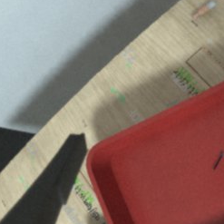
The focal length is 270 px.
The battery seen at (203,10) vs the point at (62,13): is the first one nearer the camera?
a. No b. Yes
b
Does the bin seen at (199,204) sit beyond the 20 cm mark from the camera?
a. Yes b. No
a
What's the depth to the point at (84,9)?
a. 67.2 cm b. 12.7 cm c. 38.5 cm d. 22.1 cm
a
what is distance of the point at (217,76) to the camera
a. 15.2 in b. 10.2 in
a
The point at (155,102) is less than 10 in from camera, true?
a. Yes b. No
b
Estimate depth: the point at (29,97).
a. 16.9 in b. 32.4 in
b
